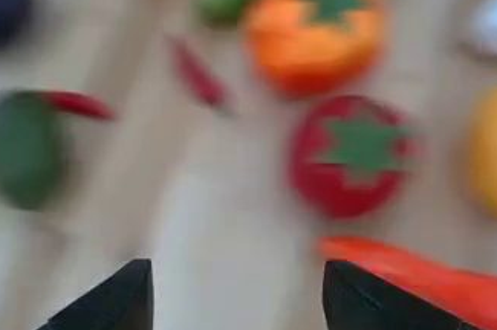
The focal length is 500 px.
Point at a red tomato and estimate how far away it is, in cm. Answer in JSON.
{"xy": [352, 147], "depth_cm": 24.3}
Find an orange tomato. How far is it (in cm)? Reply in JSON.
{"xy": [315, 16], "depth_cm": 27.3}
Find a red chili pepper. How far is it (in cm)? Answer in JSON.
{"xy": [207, 87], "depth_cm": 32.2}
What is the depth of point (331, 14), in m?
0.27
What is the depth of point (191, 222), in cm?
30.0
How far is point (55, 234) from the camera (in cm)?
30.4
